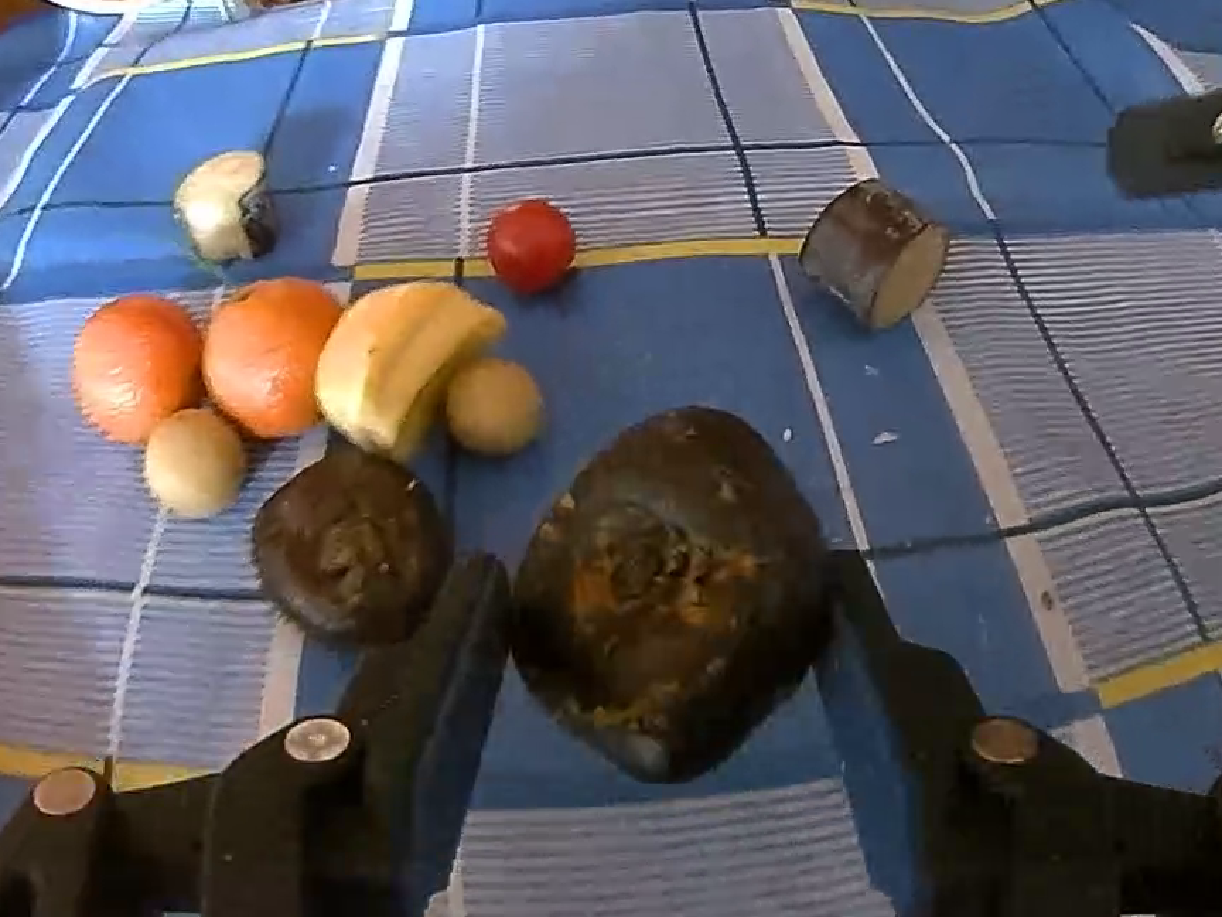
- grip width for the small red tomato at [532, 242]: 2.5 centimeters.
